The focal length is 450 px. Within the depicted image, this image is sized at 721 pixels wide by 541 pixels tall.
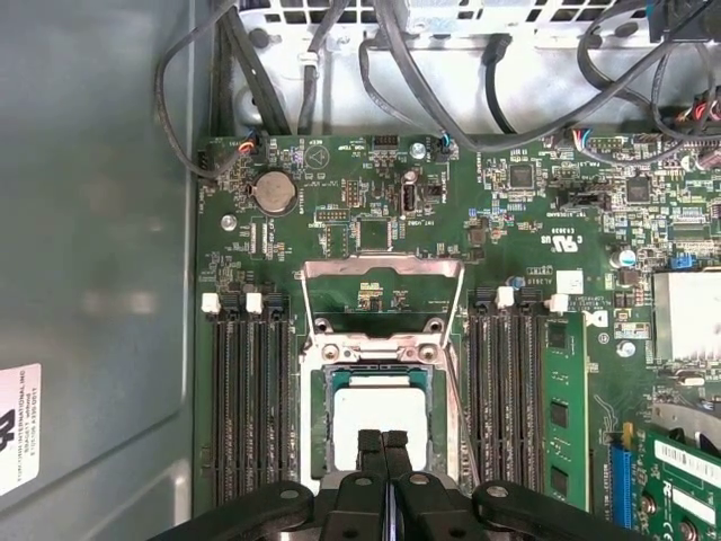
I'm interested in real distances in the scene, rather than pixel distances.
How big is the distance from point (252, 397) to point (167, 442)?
0.042 m

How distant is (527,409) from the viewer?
21.3cm

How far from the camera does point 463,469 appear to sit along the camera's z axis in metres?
0.213

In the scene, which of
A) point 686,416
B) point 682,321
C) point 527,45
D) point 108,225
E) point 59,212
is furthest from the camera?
point 527,45

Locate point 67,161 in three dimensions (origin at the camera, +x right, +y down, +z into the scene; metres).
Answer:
(-0.084, -0.033, 0.128)

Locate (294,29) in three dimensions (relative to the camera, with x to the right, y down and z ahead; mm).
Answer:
(-34, -132, 239)

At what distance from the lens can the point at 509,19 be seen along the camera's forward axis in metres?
0.148

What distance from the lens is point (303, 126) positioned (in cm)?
23.8

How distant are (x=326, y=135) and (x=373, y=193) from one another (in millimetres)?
38

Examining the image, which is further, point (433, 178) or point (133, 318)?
point (433, 178)

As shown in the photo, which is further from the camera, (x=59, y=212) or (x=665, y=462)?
(x=665, y=462)

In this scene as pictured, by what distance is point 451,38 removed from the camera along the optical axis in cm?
24.0

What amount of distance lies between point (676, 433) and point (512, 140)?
0.145m

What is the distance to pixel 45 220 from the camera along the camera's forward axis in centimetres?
12.0

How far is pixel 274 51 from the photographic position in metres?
0.245

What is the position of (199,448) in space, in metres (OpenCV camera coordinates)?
(-0.077, 0.084, 0.216)

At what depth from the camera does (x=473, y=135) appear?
22.4 cm

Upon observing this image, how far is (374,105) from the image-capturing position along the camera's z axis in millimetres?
240

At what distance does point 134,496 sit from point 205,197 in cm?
13.5

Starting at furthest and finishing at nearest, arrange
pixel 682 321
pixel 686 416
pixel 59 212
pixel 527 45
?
pixel 527 45, pixel 682 321, pixel 686 416, pixel 59 212

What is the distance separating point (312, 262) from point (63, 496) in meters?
0.131

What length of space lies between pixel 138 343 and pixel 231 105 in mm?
139

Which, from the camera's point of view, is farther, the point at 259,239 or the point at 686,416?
the point at 259,239
